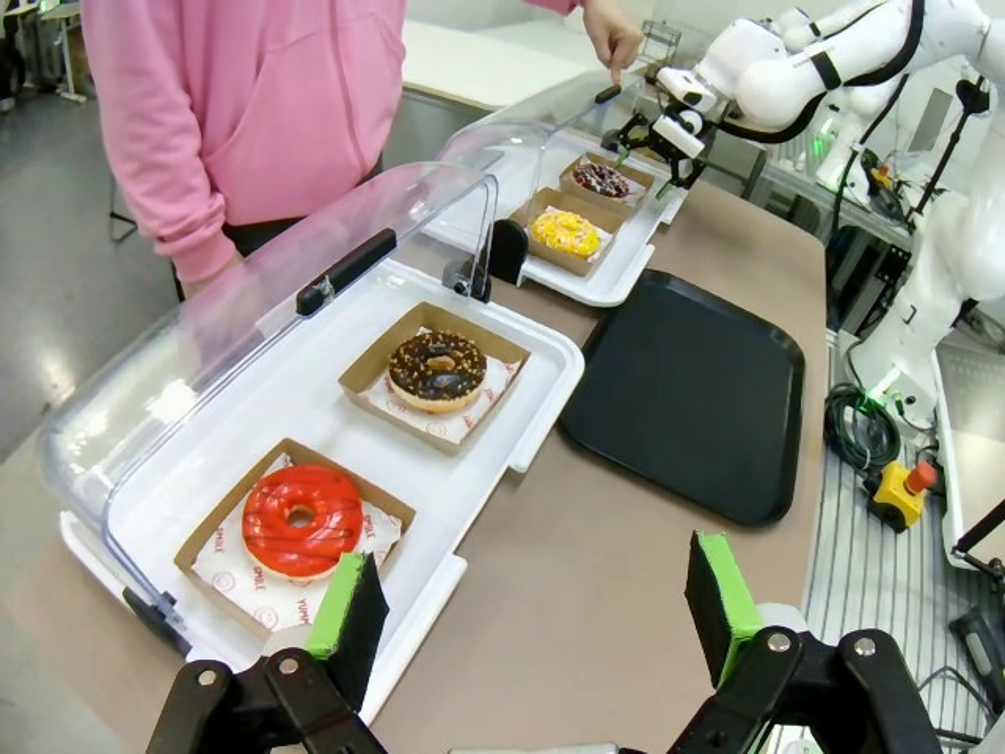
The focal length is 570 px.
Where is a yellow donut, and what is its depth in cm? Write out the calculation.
Location: (562, 231)
Edge pixels: (535, 221), (600, 243)
Apparent size = sqrt((600 - 535)^2 + (243 - 221)^2) = 69 px
Real size ≈ 9.3 cm
Distance = focal length * real size / apparent size = 570 * 9.3 / 69 = 76.8 cm
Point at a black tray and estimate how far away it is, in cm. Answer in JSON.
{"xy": [688, 393], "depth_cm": 62.0}
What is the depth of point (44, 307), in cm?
163.5
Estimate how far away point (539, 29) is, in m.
1.74
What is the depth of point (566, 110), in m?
0.69
